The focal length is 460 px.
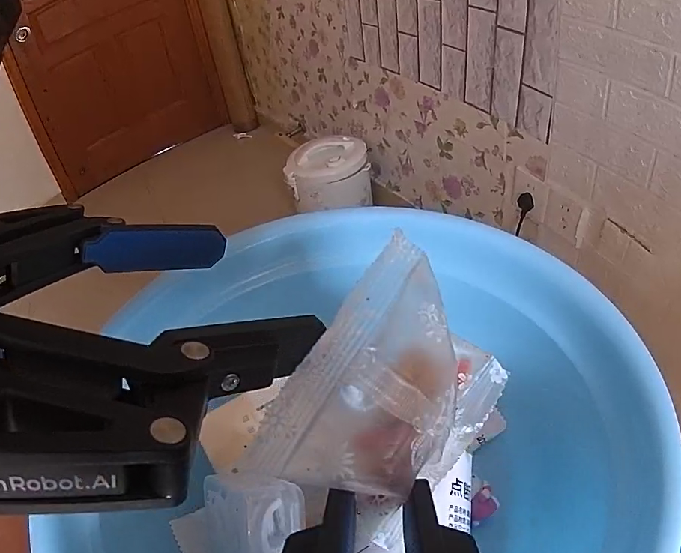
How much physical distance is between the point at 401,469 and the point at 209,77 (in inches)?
92.57

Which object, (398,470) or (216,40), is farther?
(216,40)

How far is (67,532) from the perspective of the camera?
0.139 meters

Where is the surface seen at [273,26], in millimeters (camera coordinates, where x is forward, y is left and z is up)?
(1514, 256, 941)

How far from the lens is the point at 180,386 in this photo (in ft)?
0.323

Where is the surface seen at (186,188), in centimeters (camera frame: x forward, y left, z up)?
(180.1, 62.8, 38.1)

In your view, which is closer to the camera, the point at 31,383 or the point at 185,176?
the point at 31,383

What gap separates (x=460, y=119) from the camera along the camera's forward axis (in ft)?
3.031

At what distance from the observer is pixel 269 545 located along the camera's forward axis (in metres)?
0.145

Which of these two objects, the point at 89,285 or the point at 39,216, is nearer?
the point at 39,216

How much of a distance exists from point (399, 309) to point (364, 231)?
0.135 meters

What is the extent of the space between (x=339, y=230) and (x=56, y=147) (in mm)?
2225

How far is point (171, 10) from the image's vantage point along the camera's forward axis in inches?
70.66

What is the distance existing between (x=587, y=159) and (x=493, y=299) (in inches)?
23.40

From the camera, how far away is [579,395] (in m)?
0.176

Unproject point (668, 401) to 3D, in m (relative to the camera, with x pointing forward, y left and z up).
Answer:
(0.135, -0.123, -0.041)

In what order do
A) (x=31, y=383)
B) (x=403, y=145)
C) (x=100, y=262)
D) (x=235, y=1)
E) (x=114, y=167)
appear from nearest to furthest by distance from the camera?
(x=31, y=383)
(x=100, y=262)
(x=403, y=145)
(x=235, y=1)
(x=114, y=167)

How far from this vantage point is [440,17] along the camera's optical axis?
0.815 meters

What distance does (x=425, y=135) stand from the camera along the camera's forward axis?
106.6 centimetres

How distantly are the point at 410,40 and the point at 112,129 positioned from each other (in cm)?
164.8

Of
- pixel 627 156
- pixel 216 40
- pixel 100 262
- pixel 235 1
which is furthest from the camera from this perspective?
pixel 216 40

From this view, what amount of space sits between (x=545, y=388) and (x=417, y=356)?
0.386ft

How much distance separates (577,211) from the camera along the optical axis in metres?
0.738
